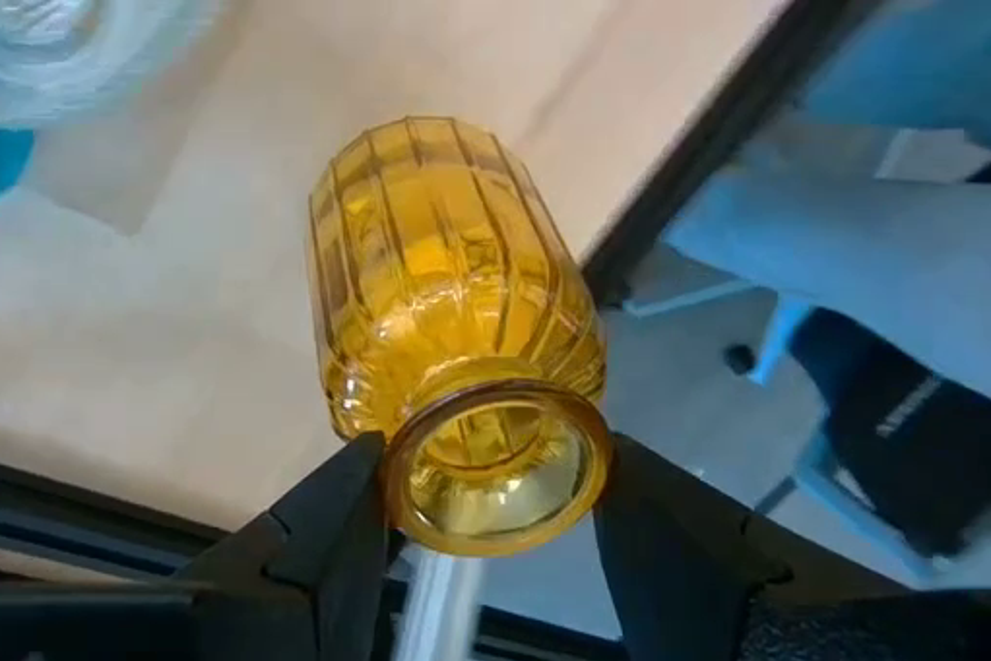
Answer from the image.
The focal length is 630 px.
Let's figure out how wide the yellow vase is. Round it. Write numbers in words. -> five centimetres
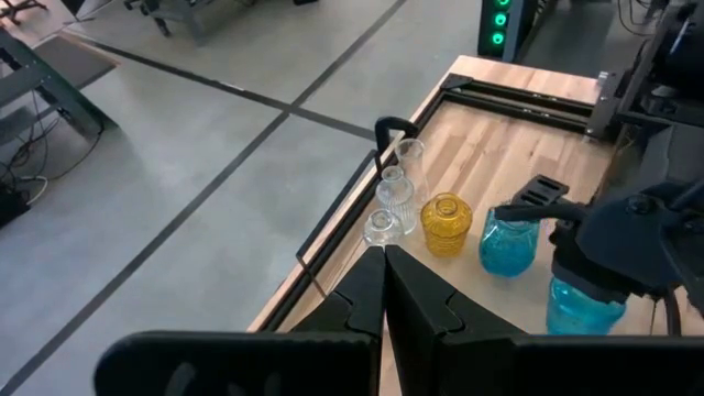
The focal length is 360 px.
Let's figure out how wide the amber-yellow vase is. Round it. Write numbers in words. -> six centimetres
